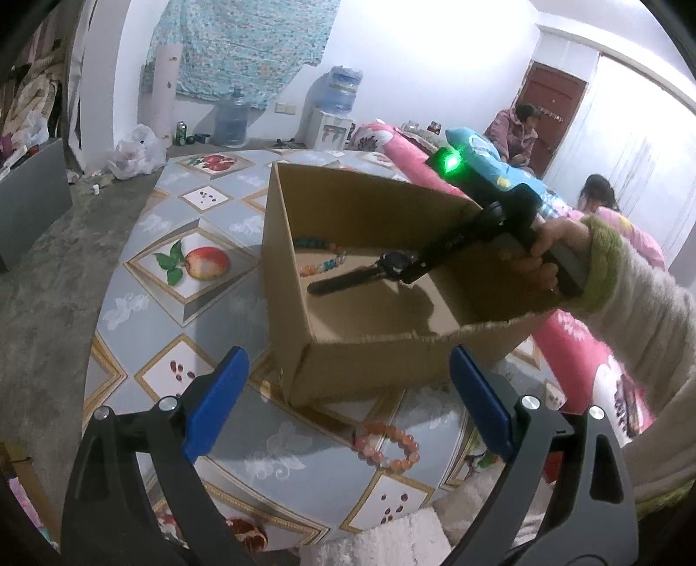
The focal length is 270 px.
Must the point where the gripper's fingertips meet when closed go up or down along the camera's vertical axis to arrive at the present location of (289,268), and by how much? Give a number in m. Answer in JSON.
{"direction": "up", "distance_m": 0.041}

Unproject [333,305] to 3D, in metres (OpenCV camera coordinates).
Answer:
(-0.018, 0.031, 0.294)

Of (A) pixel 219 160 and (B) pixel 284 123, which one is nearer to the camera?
(A) pixel 219 160

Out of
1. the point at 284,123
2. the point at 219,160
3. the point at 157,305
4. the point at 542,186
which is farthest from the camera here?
the point at 284,123

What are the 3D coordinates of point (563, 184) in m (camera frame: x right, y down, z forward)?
(2.228, -0.974, 2.008)

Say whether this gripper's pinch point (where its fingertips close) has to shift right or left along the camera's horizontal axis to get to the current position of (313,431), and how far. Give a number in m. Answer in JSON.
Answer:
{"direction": "left", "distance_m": 0.030}

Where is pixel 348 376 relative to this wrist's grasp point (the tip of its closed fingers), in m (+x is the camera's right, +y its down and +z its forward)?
(-0.001, 0.031, 0.040)

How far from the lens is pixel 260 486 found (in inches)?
5.73

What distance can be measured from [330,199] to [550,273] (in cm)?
27.8

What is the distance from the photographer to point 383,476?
0.18 metres

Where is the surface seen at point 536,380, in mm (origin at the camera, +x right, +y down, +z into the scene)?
(274, 151, 302)

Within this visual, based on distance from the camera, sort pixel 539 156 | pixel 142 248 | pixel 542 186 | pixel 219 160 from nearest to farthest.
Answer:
pixel 142 248 < pixel 219 160 < pixel 542 186 < pixel 539 156

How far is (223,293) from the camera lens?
261mm

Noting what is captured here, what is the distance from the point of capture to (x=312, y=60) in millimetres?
1554

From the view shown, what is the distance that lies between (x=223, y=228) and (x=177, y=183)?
16.3 centimetres

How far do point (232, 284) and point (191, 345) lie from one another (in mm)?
87

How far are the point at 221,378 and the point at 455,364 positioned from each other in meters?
0.10

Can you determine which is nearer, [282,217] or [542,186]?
[282,217]

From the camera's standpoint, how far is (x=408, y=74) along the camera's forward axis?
1835mm

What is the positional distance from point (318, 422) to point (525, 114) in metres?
2.30

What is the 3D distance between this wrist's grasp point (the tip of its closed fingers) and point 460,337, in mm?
85

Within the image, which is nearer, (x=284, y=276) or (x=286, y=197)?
(x=284, y=276)

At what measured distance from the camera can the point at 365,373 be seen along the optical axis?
17.2cm

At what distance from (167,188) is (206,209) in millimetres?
106

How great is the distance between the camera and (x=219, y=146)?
5.496ft

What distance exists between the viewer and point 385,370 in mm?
179

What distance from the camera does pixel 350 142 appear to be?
102.6 centimetres
